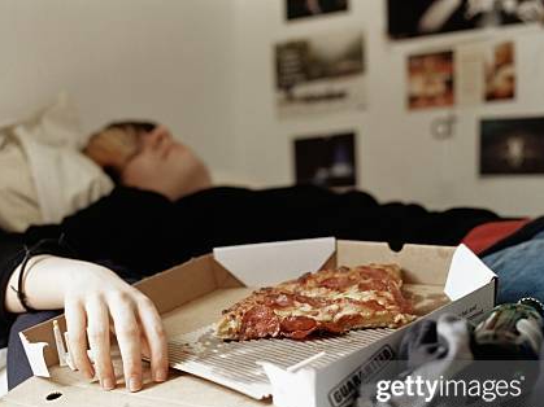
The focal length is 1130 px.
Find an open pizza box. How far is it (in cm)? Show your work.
Location: (287, 362)
Endpoints: (26, 350), (494, 292)
Apparent span = sqrt((494 - 26)^2 + (350 - 292)^2) = 472 px
True span: about 49.5 cm
Distance = focal length * true span / apparent span = 1130 * 49.5 / 472 = 118.5 cm
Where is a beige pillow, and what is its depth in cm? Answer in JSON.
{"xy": [20, 171], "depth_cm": 176.4}
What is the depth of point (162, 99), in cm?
230.4
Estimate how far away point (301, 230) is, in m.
1.652
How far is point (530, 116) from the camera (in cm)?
220.5
